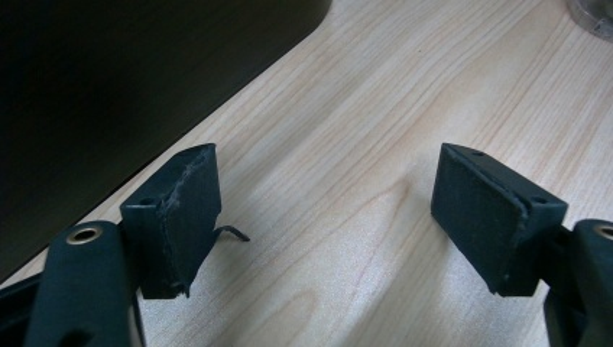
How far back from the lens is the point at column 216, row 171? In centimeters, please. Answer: 9.3 centimeters or so.
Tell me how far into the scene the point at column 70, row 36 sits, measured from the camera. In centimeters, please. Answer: I'd say 6.5 centimeters.
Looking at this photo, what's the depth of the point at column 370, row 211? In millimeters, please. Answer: Close to 104 millimeters.
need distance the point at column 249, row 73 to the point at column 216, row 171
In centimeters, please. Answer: Looks like 4.7 centimeters.
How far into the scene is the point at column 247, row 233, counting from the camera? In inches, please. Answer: Roughly 3.9 inches.
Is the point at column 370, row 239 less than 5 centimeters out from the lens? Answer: No.
